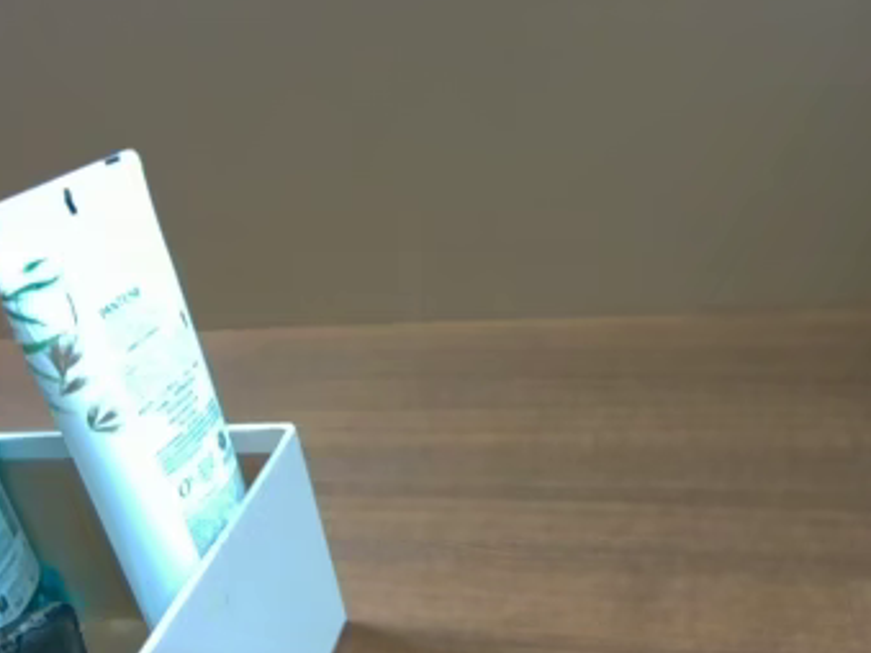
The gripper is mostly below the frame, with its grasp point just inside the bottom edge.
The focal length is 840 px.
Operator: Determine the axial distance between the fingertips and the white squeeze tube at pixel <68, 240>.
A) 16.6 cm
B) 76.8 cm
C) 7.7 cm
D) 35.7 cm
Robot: A)
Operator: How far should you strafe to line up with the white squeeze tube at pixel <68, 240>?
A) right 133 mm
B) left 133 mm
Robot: B)
